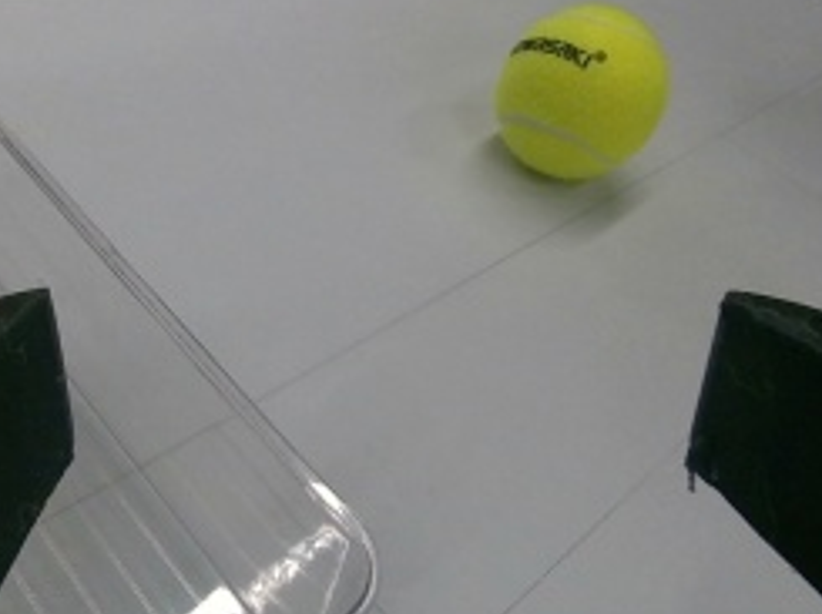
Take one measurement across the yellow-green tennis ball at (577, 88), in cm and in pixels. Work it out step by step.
Physical size ≈ 6.3 cm
Edge pixels: (509, 55), (654, 127)
Size in pixels = √((654 - 509)² + (127 - 55)²) = 162 px
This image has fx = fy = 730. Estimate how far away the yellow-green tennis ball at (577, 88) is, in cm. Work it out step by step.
Distance = focal length × physical size / size in pixels = 730 × 6.3 / 162 = 28.4 cm
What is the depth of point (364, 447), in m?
0.216
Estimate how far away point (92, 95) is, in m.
0.300
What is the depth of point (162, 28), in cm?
34.3
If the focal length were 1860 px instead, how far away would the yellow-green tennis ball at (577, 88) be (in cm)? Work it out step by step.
Distance = focal length × physical size / size in pixels = 1860 × 6.3 / 162 = 72.3 cm
